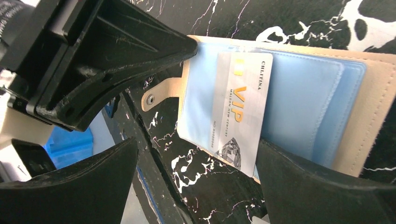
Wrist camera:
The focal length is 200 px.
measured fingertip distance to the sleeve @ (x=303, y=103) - 7.5cm
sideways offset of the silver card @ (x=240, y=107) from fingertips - 3.3cm to the right
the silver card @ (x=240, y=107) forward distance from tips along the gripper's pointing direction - 1.8cm
